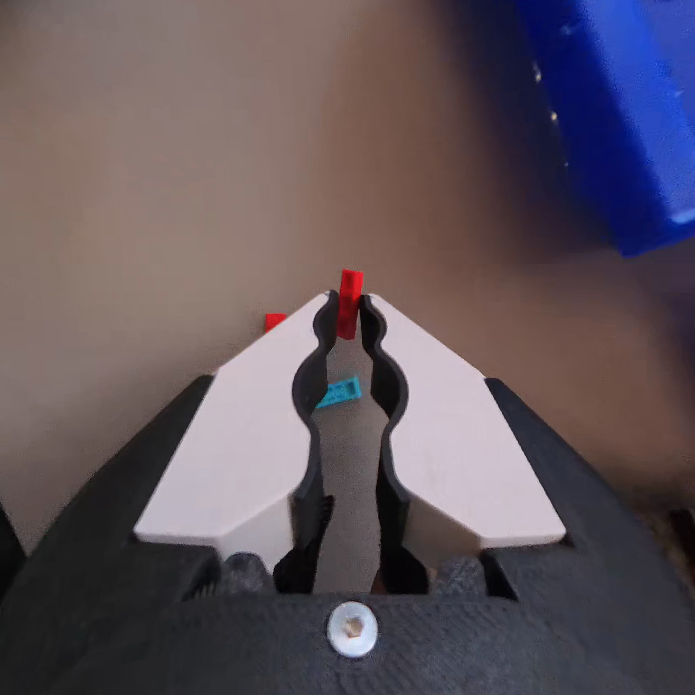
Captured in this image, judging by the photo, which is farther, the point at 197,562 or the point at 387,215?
the point at 387,215

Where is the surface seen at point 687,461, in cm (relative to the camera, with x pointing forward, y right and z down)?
(14.9, 12.0, 4.0)

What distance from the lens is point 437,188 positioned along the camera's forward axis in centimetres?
16.8

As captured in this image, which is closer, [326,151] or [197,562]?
[197,562]

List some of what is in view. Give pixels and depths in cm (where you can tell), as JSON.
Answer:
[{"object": "bench", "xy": [176, 105], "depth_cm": 19.0}, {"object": "red scrap", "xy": [274, 320]}]

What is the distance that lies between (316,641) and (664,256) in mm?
171

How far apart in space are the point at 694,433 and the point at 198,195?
21.5 centimetres

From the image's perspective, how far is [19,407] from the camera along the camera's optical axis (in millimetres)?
198

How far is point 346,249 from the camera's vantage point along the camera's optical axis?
0.174 meters

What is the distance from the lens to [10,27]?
20.7 centimetres

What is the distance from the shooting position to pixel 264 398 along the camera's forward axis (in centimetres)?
9.0

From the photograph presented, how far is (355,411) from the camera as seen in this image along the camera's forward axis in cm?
17.1

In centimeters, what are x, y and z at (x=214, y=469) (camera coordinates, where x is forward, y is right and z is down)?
(7.5, -2.3, 2.1)

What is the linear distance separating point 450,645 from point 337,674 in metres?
0.013

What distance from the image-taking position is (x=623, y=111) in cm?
10.8

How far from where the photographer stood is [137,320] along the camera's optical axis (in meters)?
0.189

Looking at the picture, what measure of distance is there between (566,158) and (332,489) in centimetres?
15.7
